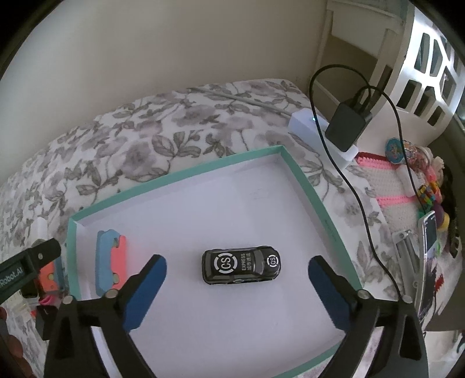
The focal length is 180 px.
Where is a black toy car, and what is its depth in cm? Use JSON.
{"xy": [241, 266], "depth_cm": 14.1}
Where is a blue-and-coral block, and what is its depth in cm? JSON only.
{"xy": [112, 257], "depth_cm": 13.6}
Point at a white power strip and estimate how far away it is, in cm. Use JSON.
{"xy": [303, 124], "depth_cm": 23.5}
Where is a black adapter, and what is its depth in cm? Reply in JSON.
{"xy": [347, 125], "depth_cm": 17.7}
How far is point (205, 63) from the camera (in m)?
0.321
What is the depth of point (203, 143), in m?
0.241
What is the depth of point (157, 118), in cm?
27.3
